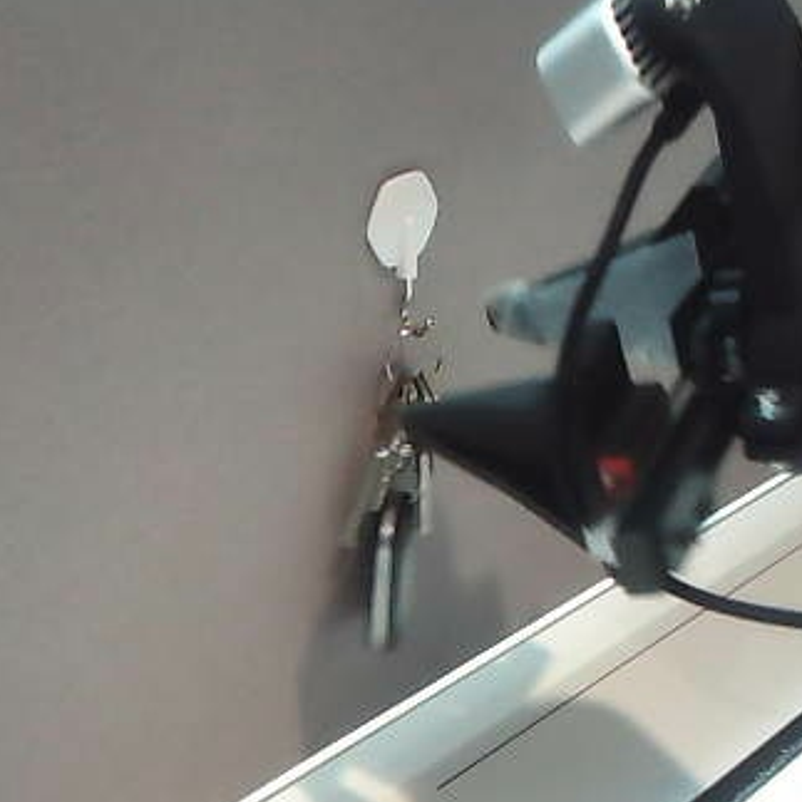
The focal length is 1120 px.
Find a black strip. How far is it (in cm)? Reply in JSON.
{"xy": [795, 753], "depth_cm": 52.2}
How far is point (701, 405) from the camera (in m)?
0.27
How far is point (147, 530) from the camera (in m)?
0.37
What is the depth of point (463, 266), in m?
0.41
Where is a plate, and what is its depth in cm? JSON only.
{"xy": [401, 219], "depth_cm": 37.8}
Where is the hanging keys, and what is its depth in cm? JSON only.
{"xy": [391, 502], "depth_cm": 43.9}
